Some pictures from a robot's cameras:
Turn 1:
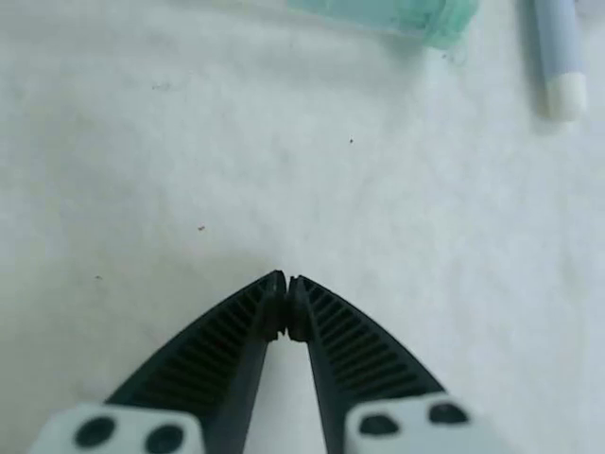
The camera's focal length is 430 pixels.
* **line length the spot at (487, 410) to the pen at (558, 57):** 0.124 m.
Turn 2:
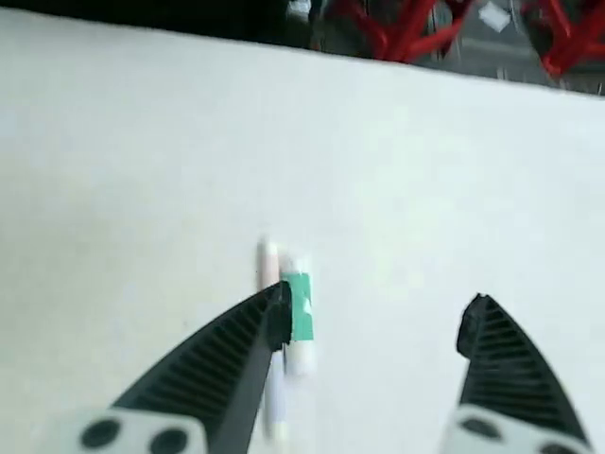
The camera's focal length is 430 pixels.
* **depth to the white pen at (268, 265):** 0.328 m.
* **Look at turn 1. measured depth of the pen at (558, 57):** 0.148 m.
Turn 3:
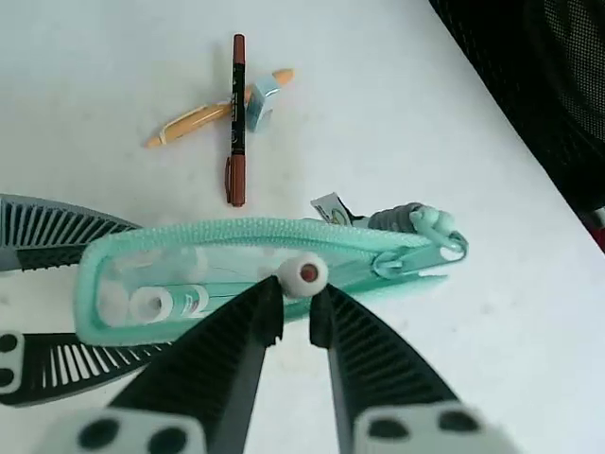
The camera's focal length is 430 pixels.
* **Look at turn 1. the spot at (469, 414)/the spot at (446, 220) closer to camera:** The spot at (469, 414).
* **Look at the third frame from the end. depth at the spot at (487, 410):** 0.144 m.
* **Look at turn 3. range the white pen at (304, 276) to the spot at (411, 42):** 0.320 m.
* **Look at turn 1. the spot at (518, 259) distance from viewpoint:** 0.149 m.
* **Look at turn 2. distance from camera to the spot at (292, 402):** 0.305 m.
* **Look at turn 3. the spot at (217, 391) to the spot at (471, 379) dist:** 0.328 m.
